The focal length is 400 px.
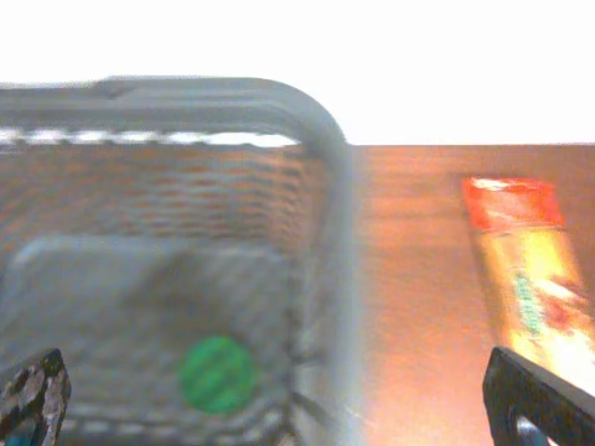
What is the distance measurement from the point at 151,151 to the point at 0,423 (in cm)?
28.0

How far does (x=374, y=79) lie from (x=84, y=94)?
0.30 m

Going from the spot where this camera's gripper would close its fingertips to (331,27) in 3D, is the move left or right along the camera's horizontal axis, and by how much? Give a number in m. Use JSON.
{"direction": "right", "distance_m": 0.036}

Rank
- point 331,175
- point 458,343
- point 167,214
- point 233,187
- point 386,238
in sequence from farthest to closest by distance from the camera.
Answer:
point 386,238
point 458,343
point 167,214
point 233,187
point 331,175

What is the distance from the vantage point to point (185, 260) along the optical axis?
0.48 metres

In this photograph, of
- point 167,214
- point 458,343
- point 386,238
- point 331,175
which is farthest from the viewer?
point 386,238

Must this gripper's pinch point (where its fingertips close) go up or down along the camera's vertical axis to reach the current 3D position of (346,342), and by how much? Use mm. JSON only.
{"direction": "down", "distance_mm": 26}

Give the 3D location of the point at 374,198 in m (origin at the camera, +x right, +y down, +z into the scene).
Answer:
(0.102, -0.032, 0.540)

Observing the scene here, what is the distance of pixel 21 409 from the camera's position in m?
0.07

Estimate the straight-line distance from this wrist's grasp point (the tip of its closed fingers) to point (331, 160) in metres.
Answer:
0.18

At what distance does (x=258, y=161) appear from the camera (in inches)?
13.03

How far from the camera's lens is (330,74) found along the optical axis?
43.5 cm

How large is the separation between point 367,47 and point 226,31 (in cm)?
13.8

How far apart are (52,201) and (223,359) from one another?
247 millimetres

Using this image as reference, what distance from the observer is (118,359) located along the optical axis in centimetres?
44.0

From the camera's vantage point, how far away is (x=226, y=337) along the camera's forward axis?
44.9 centimetres

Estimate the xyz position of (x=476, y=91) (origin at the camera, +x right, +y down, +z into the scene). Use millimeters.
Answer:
(203, -150, 463)

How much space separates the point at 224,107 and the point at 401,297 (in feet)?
1.07

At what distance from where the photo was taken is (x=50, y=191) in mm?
380

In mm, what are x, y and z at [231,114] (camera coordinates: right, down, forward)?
(-47, -76, 280)

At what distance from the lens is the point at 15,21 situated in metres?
0.36

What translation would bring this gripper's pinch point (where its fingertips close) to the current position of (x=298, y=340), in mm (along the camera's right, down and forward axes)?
(5, 95, 353)

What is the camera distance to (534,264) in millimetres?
474

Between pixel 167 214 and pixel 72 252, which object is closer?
pixel 167 214

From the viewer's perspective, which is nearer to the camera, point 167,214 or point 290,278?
point 167,214
